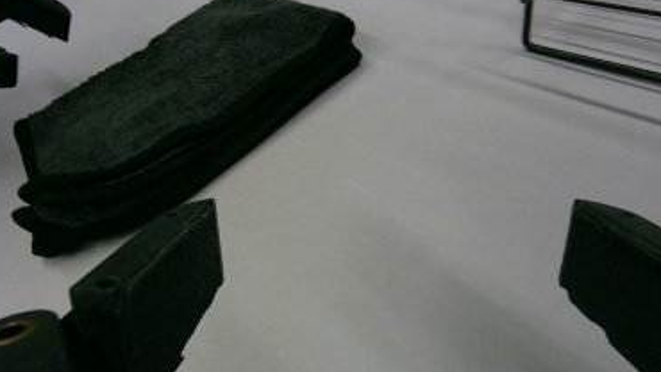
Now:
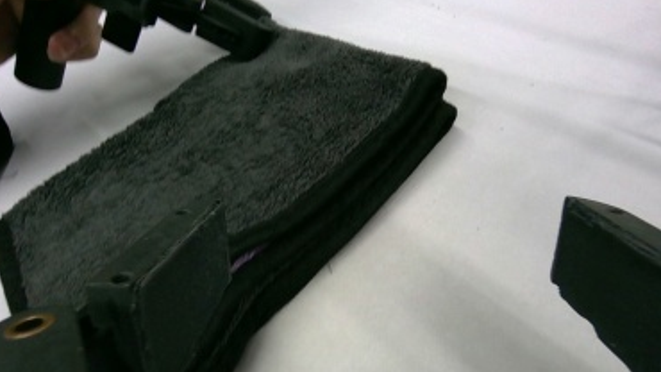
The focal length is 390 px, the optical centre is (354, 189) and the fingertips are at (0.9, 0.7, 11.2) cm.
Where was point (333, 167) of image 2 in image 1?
[256, 83]
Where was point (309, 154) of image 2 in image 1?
[244, 75]
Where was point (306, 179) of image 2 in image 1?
[236, 92]
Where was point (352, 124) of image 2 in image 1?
[279, 55]
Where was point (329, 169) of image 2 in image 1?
[254, 84]
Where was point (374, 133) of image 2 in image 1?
[292, 61]
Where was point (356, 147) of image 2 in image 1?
[276, 70]
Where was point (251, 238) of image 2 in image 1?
[191, 129]
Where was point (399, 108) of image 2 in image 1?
[313, 45]
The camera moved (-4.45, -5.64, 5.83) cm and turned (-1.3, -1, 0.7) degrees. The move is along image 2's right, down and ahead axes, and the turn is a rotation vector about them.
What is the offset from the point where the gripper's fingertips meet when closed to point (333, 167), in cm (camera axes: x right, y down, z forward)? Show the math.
In image 1: (256, 83)
Lens distortion: small
With the camera's turn undone = (256, 83) rotated by (1.3, 1, -0.7) degrees = (261, 75)
Parallax in y = 75 - 167 = -92 px
Pixels from centre = 75 - 189 = -114 px
Depth = (focal length * move down - pixels from centre * move ahead) / parallax = (390 * (-5.64) - (-114) * 5.83) / (-92) = (-2199.6 - (-664.62)) / (-92) = -1534.98 / (-92) = 16.7 cm
Right of the camera = (x - centre x) * depth / focal length = (333 - 354) * 16.7 / 390 = -0.9 cm
Down from the camera = (y - centre y) * depth / focal length = (167 - 189) * 16.7 / 390 = -0.9 cm
Offset = (right, down, depth) - fingertips = (-0.9, -0.9, 16.7) - (0.9, 0.7, 11.2) = (-1.8, -1.6, 5.5) cm
Would closing now pinch that exact spot? no
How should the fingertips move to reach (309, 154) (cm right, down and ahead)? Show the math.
In image 1: (244, 75)
Lens distortion: small
With the camera's turn undone = (244, 75) rotated by (1.3, 1, -0.7) degrees = (249, 67)
Parallax in y = 67 - 154 = -87 px
Pixels from centre = 67 - 189 = -122 px
Depth = (focal length * move down - pixels from centre * move ahead) / parallax = (390 * (-5.64) - (-122) * 5.83) / (-87) = (-2199.6 - (-711.26)) / (-87) = -1488.34 / (-87) = 17.1 cm
Right of the camera = (x - centre x) * depth / focal length = (309 - 354) * 17.1 / 390 = -2.0 cm
Down from the camera = (y - centre y) * depth / focal length = (154 - 189) * 17.1 / 390 = -1.5 cm
Offset = (right, down, depth) - fingertips = (-2.0, -1.5, 17.1) - (0.9, 0.7, 11.2) = (-2.9, -2.2, 5.9) cm
Would closing now pinch that exact spot? no
